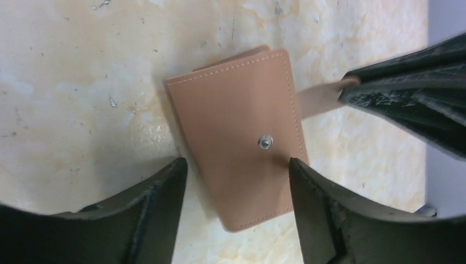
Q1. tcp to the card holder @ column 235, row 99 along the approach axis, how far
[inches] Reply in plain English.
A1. The card holder @ column 235, row 99: 0.9 in.

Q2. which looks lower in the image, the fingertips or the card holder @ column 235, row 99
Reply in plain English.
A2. The fingertips are lower in the image.

